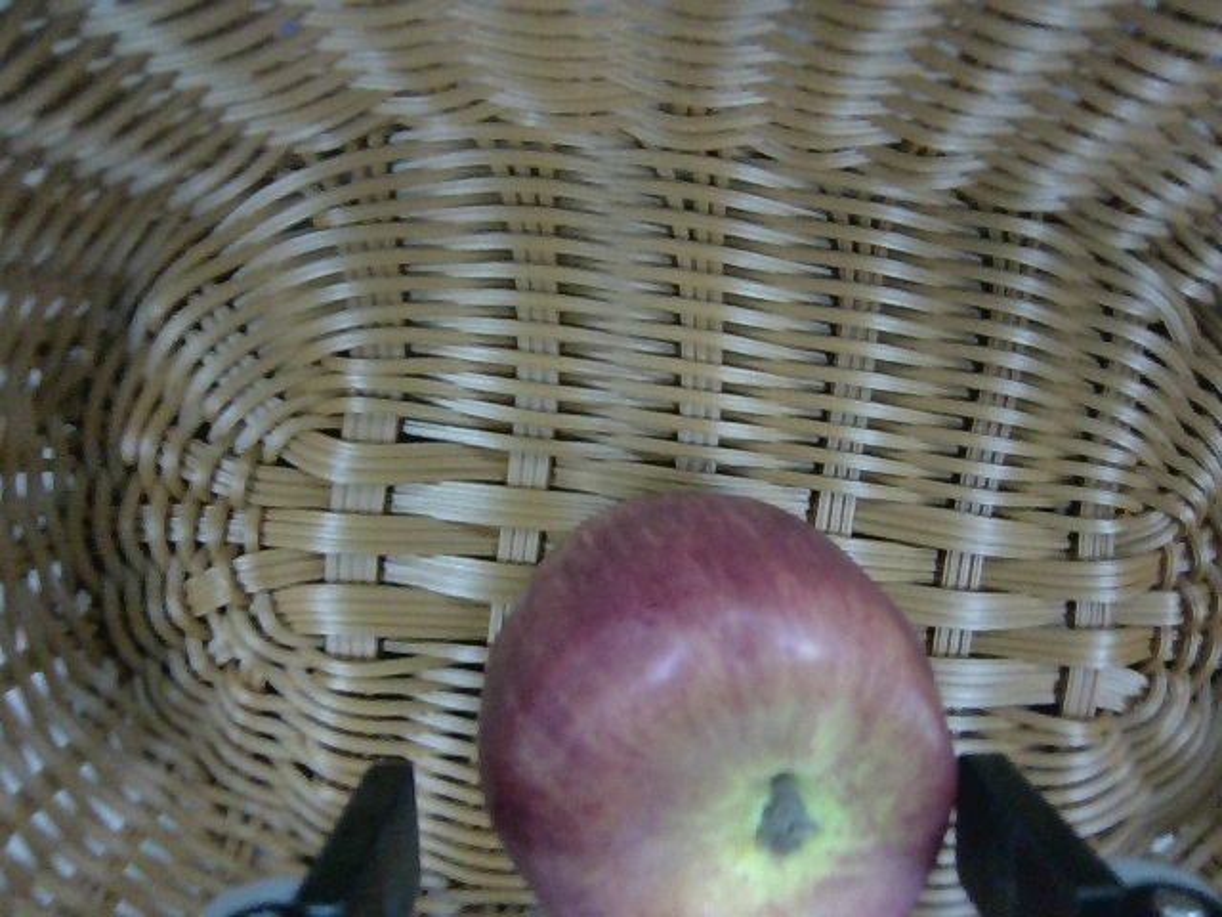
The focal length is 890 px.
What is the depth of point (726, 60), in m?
0.156
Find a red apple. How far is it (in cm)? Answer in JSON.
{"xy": [715, 736], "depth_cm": 12.2}
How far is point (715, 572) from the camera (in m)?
0.128
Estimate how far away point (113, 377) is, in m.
0.178
